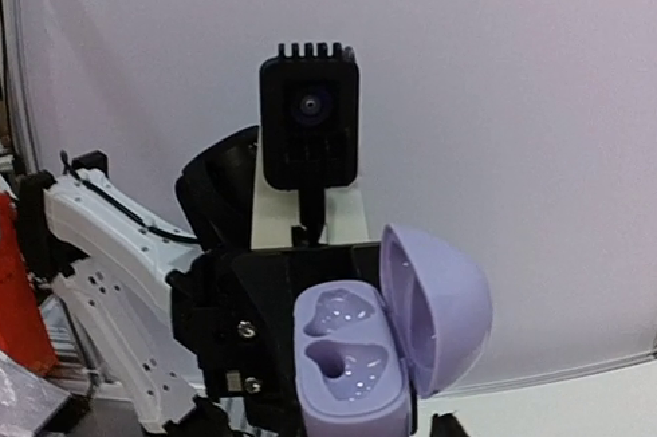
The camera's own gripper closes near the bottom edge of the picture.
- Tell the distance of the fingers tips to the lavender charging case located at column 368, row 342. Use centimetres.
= 2.8
